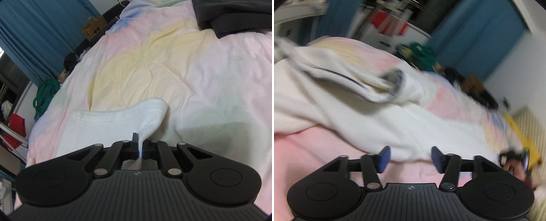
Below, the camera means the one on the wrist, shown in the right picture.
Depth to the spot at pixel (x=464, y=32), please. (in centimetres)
143.5 centimetres.
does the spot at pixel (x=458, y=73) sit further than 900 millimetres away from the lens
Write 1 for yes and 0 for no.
1
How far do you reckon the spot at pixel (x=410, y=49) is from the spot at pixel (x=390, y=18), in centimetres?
48.3 centimetres.
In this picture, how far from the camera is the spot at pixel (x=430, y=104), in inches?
16.6 inches.
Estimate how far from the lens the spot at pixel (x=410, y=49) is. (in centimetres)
140.1 centimetres.
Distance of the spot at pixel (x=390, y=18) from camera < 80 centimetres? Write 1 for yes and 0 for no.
0
